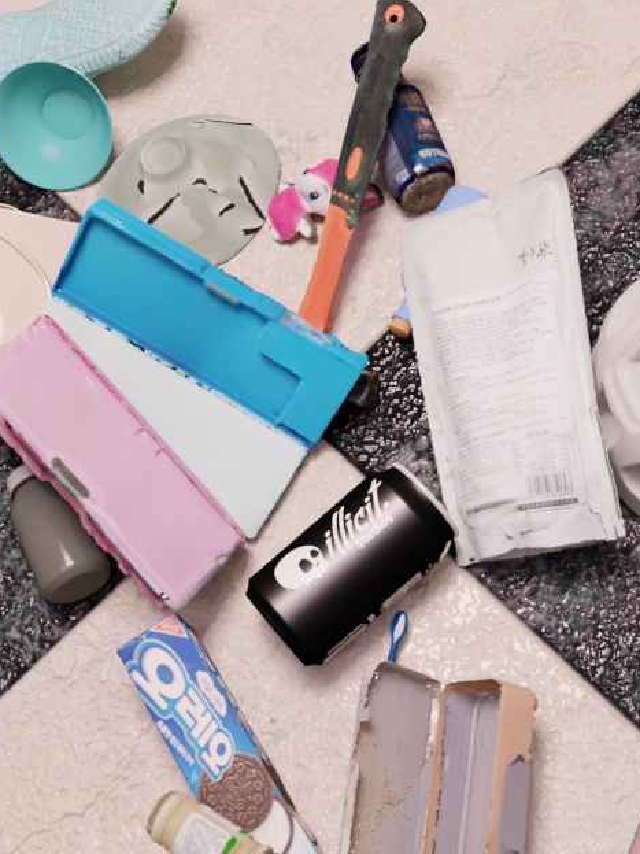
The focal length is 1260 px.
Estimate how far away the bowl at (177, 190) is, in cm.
111.0
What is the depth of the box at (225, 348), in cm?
98.9
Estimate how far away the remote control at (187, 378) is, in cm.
104.9
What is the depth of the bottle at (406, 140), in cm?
107.2
